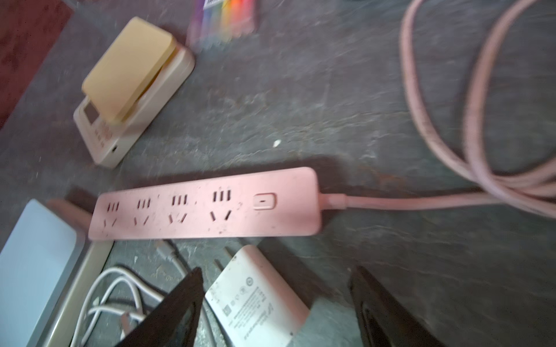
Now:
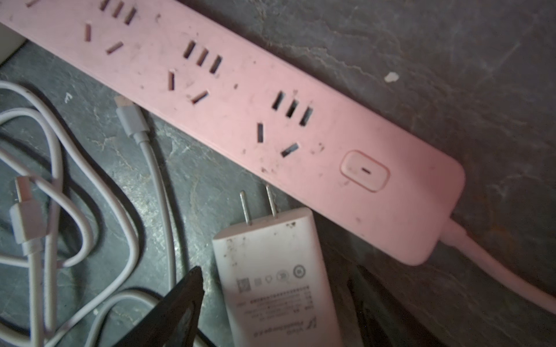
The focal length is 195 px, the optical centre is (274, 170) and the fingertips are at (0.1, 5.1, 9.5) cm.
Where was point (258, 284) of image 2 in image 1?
[233, 304]
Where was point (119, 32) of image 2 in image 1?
[146, 212]
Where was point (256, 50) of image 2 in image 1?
[198, 182]
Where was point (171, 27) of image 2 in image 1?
[164, 196]
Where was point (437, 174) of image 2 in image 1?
[298, 179]
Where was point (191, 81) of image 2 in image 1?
[178, 213]
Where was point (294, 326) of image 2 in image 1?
[262, 317]
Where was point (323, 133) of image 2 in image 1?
[238, 197]
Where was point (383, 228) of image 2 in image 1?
[287, 223]
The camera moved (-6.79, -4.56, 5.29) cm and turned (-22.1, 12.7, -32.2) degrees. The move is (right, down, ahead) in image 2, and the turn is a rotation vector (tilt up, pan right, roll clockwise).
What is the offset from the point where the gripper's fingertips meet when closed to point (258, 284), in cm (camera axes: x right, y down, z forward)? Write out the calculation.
Same point in image 1: (233, 304)
Lens distortion: small
Without the rotation = (233, 304) rotated by (22.1, -12.7, 32.2) degrees = (152, 174)
Shift in y = 174 - 284 = -110 px
Pixels from centre = 174 - 170 = 4 px
Depth = (focal length * move down - pixels from centre * move ahead) / shift = (195 * (-4.56) - 4 * 5.29) / (-110) = (-889.2 - 21.16) / (-110) = -910.36 / (-110) = 8.3 cm
Right of the camera ≈ -0.7 cm
Down from the camera ≈ 4.5 cm
Offset = (right, down, depth) - fingertips = (-0.7, 4.5, 8.3) - (0.1, 5.1, 9.5) = (-0.8, -0.6, -1.2) cm
Between the fingers? maybe
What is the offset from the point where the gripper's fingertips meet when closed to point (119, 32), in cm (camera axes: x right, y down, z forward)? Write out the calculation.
Same point in image 1: (146, 212)
Lens distortion: small
Without the rotation = (146, 212) rotated by (22.1, -12.7, 32.2) degrees = (81, 28)
Shift in x = 81 - 119 = -38 px
Pixels from centre = 81 - 274 = -193 px
Depth = (focal length * move right - pixels from centre * move ahead) / shift = (195 * (-6.79) - (-193) * 5.29) / (-38) = (-1324.05 - (-1020.97)) / (-38) = -303.08 / (-38) = 8.0 cm
Right of the camera ≈ -6.4 cm
Down from the camera ≈ -5.3 cm
Offset = (right, down, depth) - fingertips = (-6.4, -5.3, 8.0) - (0.1, 5.1, 9.5) = (-6.5, -10.4, -1.5) cm
Between the fingers? no
